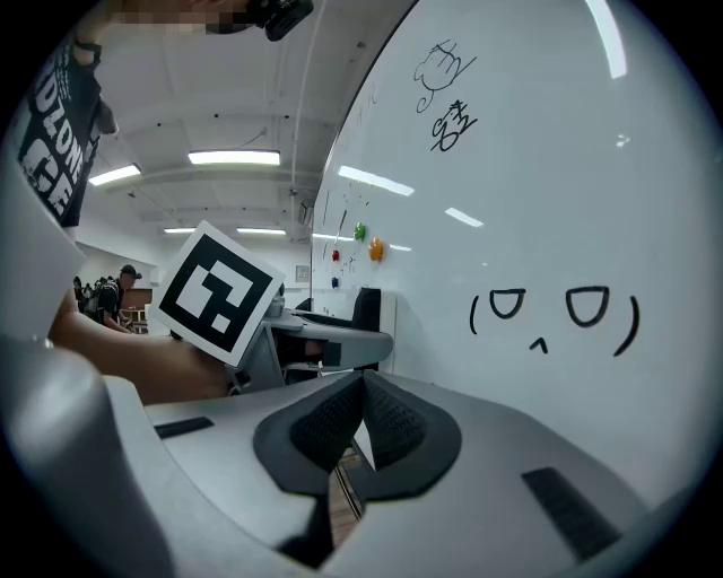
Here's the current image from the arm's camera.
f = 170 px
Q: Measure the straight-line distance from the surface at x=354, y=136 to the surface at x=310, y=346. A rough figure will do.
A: 46 centimetres.
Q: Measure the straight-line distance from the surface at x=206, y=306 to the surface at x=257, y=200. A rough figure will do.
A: 450 centimetres.
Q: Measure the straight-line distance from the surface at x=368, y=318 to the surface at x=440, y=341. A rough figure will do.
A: 7 centimetres.
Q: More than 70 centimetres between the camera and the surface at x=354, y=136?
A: Nope.
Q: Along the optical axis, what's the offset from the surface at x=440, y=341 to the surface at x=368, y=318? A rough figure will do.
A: 5 centimetres.
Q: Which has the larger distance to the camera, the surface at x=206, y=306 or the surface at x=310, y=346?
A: The surface at x=310, y=346.
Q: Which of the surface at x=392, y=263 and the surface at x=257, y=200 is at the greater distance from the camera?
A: The surface at x=257, y=200.
